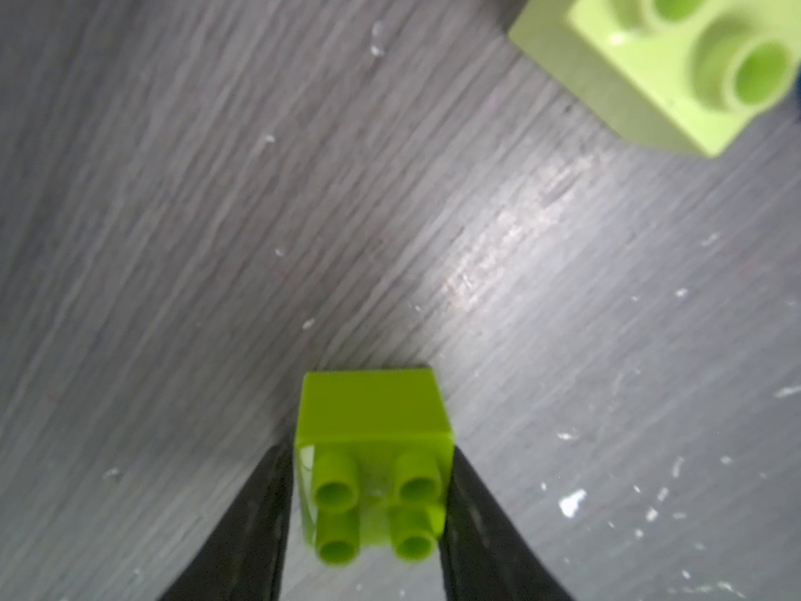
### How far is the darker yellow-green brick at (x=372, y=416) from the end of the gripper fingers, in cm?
Looks like 2.9 centimetres.

